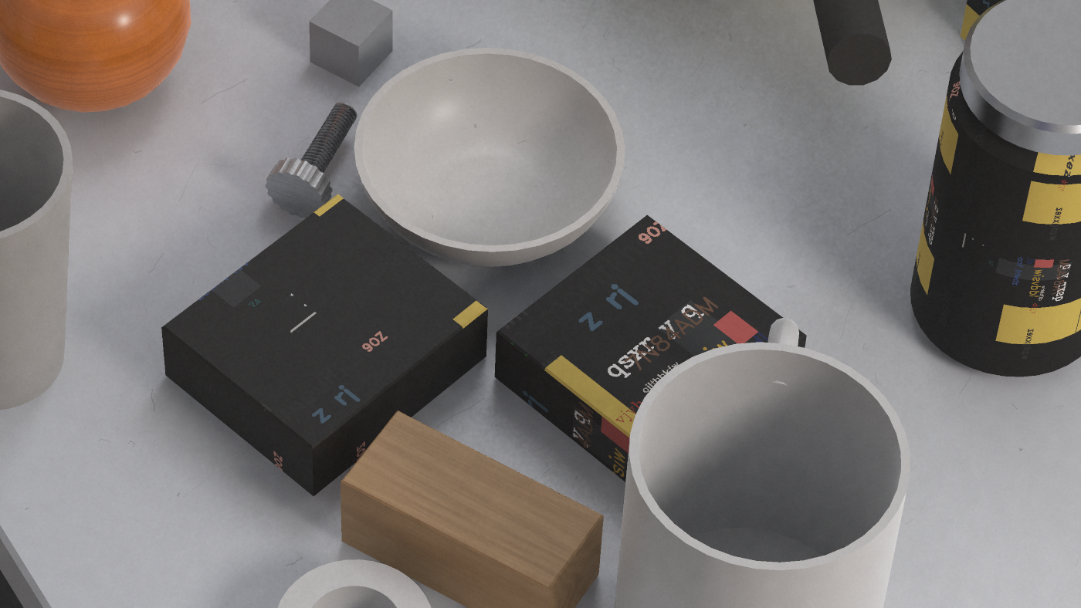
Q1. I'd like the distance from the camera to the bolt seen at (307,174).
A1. 1.27m

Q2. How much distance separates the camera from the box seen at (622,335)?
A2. 1.22m

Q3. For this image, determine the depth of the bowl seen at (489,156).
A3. 1.30m

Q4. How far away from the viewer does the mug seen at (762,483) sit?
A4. 1.18m

